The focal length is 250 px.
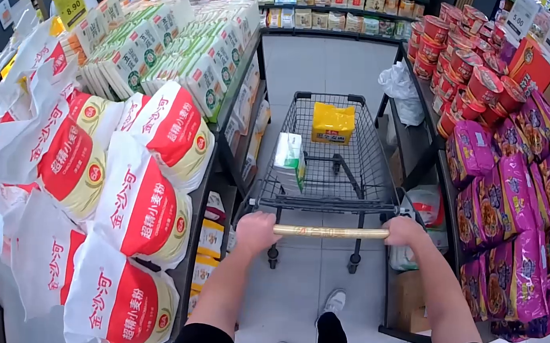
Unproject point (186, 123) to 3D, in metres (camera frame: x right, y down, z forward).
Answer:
(-0.261, -0.134, 0.674)

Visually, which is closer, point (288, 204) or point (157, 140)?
point (157, 140)

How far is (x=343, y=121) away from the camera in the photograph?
3.789 feet

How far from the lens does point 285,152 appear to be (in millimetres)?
913

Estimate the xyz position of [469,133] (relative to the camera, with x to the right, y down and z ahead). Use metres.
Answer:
(0.667, -0.120, 0.645)

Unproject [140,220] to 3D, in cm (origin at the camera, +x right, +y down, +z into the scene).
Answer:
(-32.2, 12.0, 51.4)

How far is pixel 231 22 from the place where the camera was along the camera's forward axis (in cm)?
91.4

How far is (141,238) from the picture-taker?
0.498m

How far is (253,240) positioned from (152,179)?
28.8 centimetres

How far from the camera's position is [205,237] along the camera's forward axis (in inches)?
39.11

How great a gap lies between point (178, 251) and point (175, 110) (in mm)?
406

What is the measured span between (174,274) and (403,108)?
141.0 cm

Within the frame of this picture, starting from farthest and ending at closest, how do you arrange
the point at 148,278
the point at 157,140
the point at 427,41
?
the point at 427,41, the point at 157,140, the point at 148,278

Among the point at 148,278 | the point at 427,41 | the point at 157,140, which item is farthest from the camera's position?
the point at 427,41

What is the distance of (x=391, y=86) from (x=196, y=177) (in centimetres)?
113.4

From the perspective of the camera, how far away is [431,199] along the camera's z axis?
961mm

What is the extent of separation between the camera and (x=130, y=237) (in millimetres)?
482

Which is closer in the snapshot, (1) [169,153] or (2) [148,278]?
(2) [148,278]

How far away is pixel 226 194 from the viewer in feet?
3.927

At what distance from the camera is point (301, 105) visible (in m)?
1.266

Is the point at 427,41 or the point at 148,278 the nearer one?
the point at 148,278

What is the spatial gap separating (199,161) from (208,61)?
360 mm

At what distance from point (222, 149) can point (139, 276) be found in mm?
626
